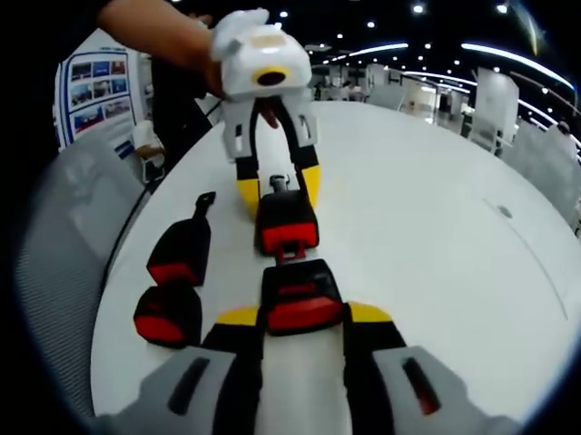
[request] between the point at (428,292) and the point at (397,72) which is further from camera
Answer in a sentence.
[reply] From the camera's viewpoint, the farther of the point at (428,292) and the point at (397,72) is the point at (397,72).
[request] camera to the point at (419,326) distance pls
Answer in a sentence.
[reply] Measured from the camera, the point at (419,326) is 10.4 centimeters away.
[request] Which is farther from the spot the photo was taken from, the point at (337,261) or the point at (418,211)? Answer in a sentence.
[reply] Of the two, the point at (337,261) and the point at (418,211), the farther is the point at (418,211).
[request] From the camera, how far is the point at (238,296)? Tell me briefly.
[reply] The scene depth at the point at (238,296) is 13.6 centimeters.
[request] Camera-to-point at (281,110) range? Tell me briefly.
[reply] The scene depth at the point at (281,110) is 16.9 centimeters.
